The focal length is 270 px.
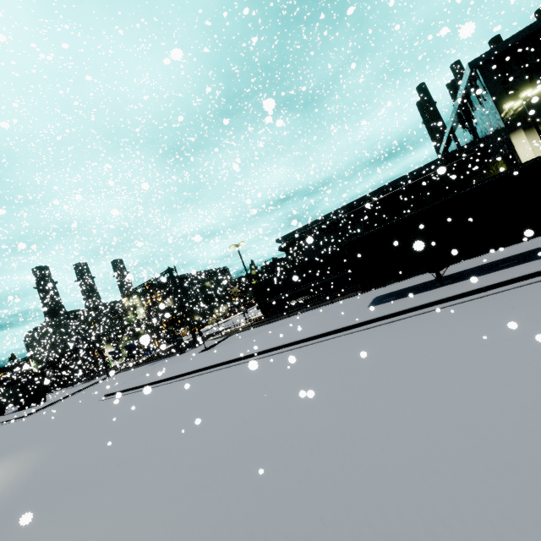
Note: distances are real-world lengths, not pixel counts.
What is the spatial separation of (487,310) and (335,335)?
5615mm

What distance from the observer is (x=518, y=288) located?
9.08m

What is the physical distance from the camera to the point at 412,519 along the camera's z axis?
10.1 feet

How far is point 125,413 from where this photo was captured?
523 inches

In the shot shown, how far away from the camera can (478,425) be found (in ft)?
13.3

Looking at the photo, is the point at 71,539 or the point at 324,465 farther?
the point at 71,539

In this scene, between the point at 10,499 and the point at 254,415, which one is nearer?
the point at 254,415

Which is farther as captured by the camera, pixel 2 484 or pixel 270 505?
pixel 2 484

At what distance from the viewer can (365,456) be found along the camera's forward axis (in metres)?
4.31

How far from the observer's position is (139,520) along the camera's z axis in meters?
4.96

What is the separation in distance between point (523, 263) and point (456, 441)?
10644mm

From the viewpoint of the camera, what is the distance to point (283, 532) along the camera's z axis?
3.57 metres

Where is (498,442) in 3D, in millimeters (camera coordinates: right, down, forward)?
(3055, 2307, 3627)

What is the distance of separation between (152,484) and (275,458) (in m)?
3.03

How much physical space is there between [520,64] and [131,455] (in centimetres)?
3952

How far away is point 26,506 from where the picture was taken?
24.2 ft

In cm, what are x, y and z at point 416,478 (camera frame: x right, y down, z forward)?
(193, 275, 358)

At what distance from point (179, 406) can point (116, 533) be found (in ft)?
20.6

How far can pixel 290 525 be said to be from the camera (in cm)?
362

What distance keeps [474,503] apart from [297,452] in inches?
113

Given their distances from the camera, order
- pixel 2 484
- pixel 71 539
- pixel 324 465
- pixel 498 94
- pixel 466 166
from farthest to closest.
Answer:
pixel 466 166 > pixel 498 94 > pixel 2 484 > pixel 71 539 > pixel 324 465

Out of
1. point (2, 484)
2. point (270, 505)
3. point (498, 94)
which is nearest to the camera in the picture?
point (270, 505)

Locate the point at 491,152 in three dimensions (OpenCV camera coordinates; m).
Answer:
(26.28, -14.02, 32.16)
